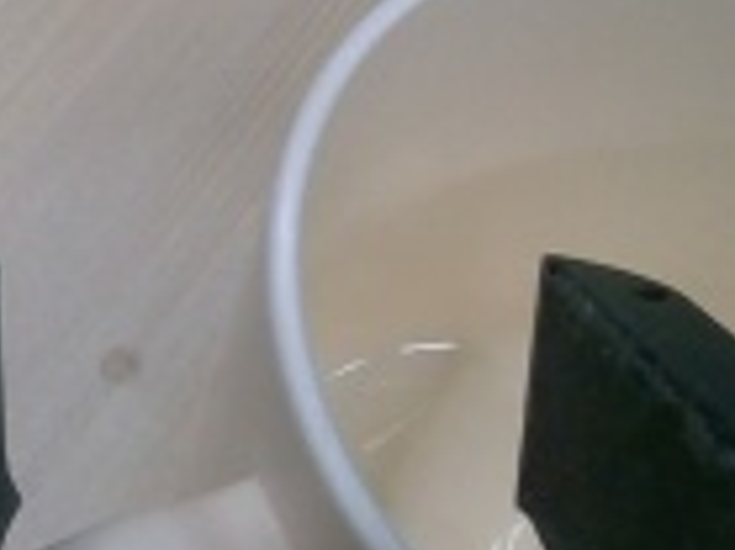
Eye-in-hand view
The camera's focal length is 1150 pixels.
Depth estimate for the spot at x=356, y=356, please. 18.4 cm.
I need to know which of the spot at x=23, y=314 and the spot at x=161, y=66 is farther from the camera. The spot at x=161, y=66.
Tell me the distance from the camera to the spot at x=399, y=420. 18.6 cm.
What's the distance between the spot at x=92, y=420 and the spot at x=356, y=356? 4.3 cm.
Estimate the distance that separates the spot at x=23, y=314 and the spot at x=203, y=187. 4.0 cm.
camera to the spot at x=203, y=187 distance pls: 20.0 cm.
